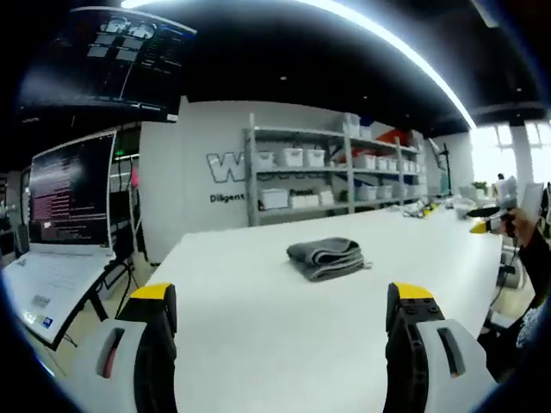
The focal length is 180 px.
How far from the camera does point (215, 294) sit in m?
0.380

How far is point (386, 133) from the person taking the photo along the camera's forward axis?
3.882 meters

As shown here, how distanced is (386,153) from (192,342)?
184.18 inches

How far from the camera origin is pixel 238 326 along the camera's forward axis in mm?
270

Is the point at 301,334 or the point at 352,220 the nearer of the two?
the point at 301,334

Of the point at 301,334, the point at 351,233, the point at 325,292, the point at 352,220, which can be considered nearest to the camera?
the point at 301,334

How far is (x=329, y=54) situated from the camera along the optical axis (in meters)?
1.862

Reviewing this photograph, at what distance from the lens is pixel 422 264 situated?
0.395 metres

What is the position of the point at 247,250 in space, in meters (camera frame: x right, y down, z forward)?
(-0.125, 0.180, 0.720)

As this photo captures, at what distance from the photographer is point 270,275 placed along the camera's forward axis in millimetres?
485

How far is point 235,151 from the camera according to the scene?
280.2 centimetres

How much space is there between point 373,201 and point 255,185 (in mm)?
2144

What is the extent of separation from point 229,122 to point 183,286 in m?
2.883

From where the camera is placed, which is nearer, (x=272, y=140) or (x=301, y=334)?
(x=301, y=334)

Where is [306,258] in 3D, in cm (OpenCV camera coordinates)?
(7.5, 13.8, 46.5)

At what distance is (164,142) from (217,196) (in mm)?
1212

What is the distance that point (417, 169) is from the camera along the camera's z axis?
3493 millimetres

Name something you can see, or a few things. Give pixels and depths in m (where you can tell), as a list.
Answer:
- white table (258, 328): 0.266 m
- monitor (107, 60)
- grey folded towel (326, 257): 0.457 m
- laptop (60, 249)
